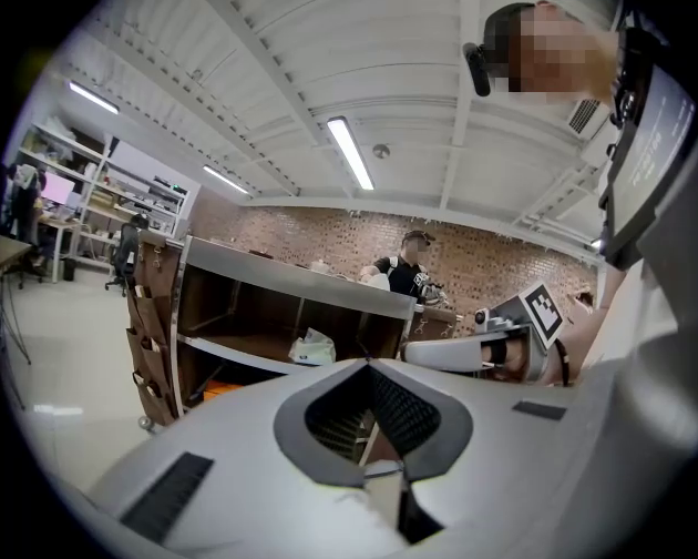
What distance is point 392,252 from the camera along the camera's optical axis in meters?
3.26

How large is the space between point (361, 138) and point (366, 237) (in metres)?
1.87

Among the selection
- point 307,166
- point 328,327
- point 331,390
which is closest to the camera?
point 331,390

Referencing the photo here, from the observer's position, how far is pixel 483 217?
9.036 feet

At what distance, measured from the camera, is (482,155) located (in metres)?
1.61

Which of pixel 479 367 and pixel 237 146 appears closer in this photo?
pixel 479 367

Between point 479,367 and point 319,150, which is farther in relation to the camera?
point 319,150

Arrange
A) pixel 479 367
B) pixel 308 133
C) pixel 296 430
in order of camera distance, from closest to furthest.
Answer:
1. pixel 296 430
2. pixel 479 367
3. pixel 308 133

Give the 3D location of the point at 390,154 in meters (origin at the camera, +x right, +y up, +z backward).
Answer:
(0.649, 2.028, -2.312)

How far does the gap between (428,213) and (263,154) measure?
377.7 centimetres

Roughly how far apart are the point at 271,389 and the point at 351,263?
340.9 cm

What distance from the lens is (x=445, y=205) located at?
285.2cm

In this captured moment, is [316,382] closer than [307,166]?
Yes

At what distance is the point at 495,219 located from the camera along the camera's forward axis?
2.66 meters

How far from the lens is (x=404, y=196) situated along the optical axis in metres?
3.24

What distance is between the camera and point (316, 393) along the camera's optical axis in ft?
0.22

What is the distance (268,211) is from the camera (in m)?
4.35

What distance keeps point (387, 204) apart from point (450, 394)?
3.86 m

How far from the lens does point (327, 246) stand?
12.082 feet

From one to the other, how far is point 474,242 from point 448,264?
2.486 feet

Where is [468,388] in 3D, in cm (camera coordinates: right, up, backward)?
(5.6, -5.2, -6.0)

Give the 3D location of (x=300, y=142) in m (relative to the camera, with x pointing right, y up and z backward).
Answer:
(-0.882, 2.439, -2.477)

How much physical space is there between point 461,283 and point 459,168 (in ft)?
6.62
